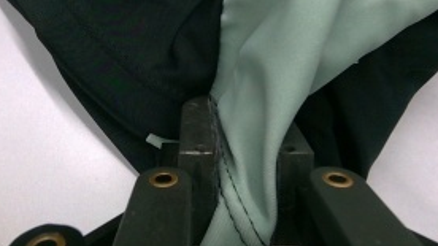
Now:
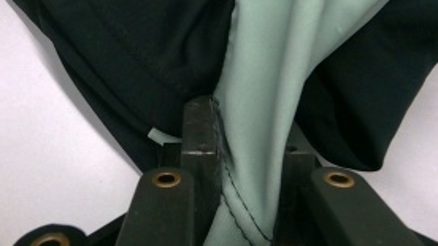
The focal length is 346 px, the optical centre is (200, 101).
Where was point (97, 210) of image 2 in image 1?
[94, 209]
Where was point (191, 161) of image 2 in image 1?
[188, 160]
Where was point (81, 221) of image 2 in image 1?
[78, 221]
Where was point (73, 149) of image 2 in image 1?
[70, 148]
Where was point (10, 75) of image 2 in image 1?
[6, 74]
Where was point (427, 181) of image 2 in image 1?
[423, 177]
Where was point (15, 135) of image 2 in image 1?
[11, 134]
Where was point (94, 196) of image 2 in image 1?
[90, 193]
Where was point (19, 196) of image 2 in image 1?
[16, 194]
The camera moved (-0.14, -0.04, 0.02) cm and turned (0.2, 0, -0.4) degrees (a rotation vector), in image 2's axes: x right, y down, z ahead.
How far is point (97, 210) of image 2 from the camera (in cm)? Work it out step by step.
Same point in image 1: (94, 209)
Lens distortion: small
Corrected for the turn = (94, 209) rotated by (-0.2, 0, 0.4) degrees = (93, 210)
Disparity in x = 93 - 97 = -4 px, too small to triangulate
Depth by eye ≈ 10.8 cm
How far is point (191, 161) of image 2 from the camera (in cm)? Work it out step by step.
Same point in image 1: (188, 160)
Lens distortion: small
Corrected for the turn = (188, 160) rotated by (-0.2, 0, 0.4) degrees = (188, 161)
Disparity in x = 188 - 191 = -3 px, too small to triangulate
Depth by eye ≈ 7.6 cm
